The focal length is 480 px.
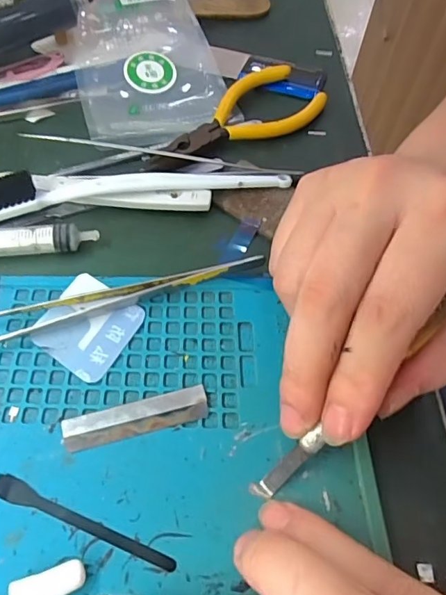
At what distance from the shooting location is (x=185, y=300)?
22.0 cm

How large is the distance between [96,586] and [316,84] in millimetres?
295

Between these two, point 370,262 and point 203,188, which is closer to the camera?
point 370,262

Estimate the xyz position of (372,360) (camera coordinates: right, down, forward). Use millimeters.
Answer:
(48, 20, 165)

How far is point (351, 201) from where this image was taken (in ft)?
0.57

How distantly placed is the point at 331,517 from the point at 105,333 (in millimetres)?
111

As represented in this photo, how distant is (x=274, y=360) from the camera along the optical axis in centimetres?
20.7

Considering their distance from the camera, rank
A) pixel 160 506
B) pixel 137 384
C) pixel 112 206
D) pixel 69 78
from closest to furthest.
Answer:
pixel 160 506 → pixel 137 384 → pixel 112 206 → pixel 69 78

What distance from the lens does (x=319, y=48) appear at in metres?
0.33

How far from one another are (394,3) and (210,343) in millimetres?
973

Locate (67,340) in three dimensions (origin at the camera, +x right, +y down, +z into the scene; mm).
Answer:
(-69, 18, 205)

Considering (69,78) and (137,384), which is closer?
(137,384)

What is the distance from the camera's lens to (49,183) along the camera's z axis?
24.2 centimetres

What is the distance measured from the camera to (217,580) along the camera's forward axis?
16.6cm

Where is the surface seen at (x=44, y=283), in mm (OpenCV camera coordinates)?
(-86, -7, 219)

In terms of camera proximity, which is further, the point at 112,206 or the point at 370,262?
the point at 112,206

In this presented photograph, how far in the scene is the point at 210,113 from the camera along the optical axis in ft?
0.95

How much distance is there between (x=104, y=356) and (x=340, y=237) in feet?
0.35

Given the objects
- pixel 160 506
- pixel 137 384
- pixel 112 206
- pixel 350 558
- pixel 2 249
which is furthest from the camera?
pixel 112 206

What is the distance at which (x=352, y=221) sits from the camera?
17.1 cm

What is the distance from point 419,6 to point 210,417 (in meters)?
0.93

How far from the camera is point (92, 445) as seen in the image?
18.4cm

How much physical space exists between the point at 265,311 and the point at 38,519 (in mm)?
121
